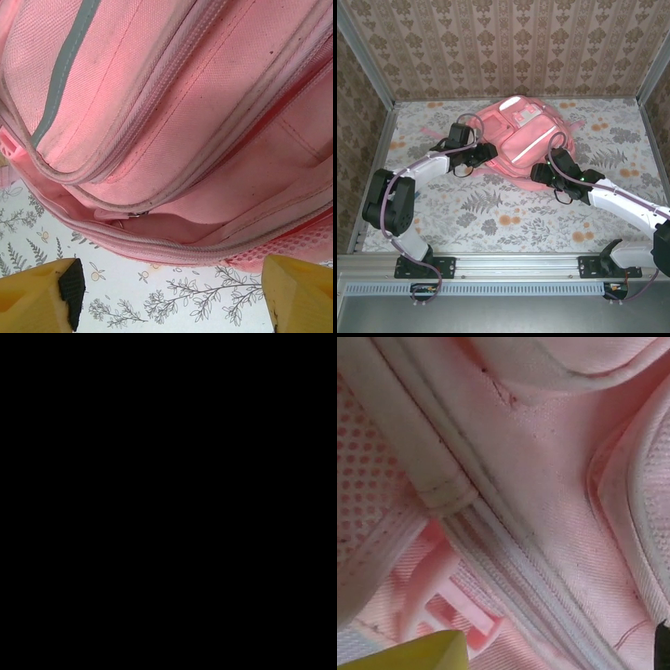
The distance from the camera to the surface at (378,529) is 10.1 centimeters.
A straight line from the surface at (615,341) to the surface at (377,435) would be 6.3 centimeters long.
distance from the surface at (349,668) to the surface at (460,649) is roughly 2.3 centimeters
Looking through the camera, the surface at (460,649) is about 9.1 centimeters away.
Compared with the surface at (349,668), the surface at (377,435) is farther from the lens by 2.3 centimeters.
